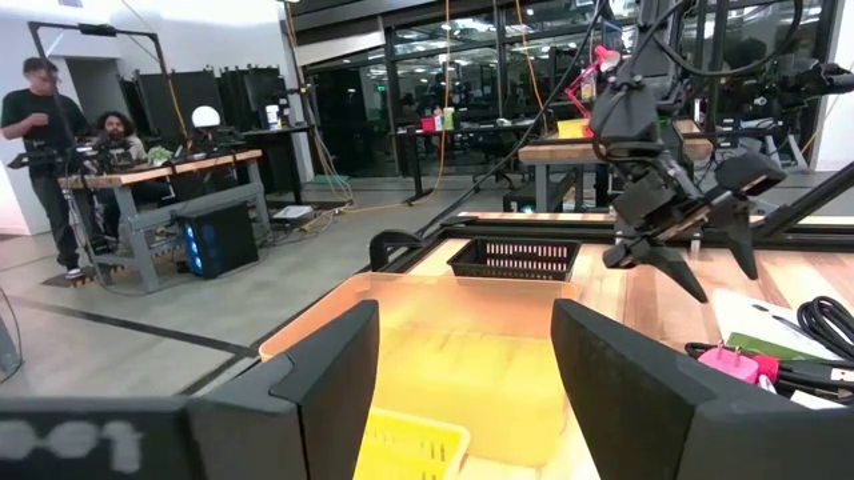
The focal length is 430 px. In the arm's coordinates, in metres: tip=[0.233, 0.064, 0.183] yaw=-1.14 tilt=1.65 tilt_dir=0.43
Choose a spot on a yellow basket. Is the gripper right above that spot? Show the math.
Yellow basket: pixel (414, 447)
Going straight down, the gripper lands: below the picture
Offset right in the picture ~ -0.034 m
Offset up in the picture ~ 0.137 m
Picture right, in the arm's axes = (cos(yaw), sin(yaw)) = (cos(-1.14), sin(-1.14)) = (0.418, -0.909)
Picture up, in the arm's axes = (-sin(yaw), cos(yaw)) = (0.909, 0.418)
Move = offset right * picture right + offset up * picture up = -0.034 * (0.418, -0.909) + 0.137 * (0.909, 0.418) = (0.110, 0.088) m
Target = tip + move = (0.233, 0.064) + (0.110, 0.088) = (0.343, 0.152) m
Length of the move = sqrt(0.110**2 + 0.088**2) = 0.141 m
Lined up (within 0.02 m)? 0.141 >= 0.02, so no
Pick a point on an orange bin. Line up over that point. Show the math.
Orange bin: pixel (467, 368)
Going straight down, the gripper lands: below the picture
Offset right in the picture ~ 0.009 m
Offset up in the picture ~ 0.275 m
Picture right, in the arm's axes = (cos(yaw), sin(yaw)) = (cos(-1.14), sin(-1.14)) = (0.418, -0.909)
Picture up, in the arm's axes = (-sin(yaw), cos(yaw)) = (0.909, 0.418)
Move = offset right * picture right + offset up * picture up = 0.009 * (0.418, -0.909) + 0.275 * (0.909, 0.418) = (0.254, 0.107) m
Target = tip + move = (0.233, 0.064) + (0.254, 0.107) = (0.487, 0.171) m
Length of the move = sqrt(0.254**2 + 0.107**2) = 0.276 m
Lined up to begin with (within 0.02 m)? 0.276 >= 0.02, so no
